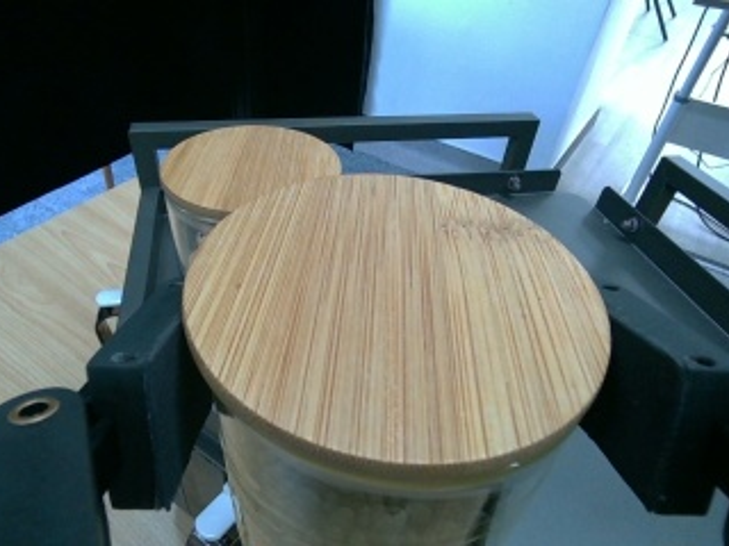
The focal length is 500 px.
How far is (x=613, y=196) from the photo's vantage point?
333mm

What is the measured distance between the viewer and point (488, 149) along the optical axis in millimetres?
1767

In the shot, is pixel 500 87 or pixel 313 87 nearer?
pixel 313 87

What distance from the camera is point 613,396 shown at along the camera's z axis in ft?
0.265

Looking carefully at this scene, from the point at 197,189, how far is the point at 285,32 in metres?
1.295

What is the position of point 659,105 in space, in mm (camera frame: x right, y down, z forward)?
(1388, -791, 2390)

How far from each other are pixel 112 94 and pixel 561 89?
1266 mm

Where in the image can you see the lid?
(395, 317)

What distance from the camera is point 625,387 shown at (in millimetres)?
78

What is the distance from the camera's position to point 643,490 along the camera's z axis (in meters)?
0.074

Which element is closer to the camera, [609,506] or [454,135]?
[609,506]

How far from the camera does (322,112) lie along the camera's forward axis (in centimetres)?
140.7

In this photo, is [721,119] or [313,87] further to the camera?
[721,119]

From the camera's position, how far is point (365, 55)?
1298 mm

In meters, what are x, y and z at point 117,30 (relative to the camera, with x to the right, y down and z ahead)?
(-0.577, -0.566, 1.118)

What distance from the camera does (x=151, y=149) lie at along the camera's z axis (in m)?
0.272

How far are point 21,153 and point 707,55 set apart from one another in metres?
1.763

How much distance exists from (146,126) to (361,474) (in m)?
0.270
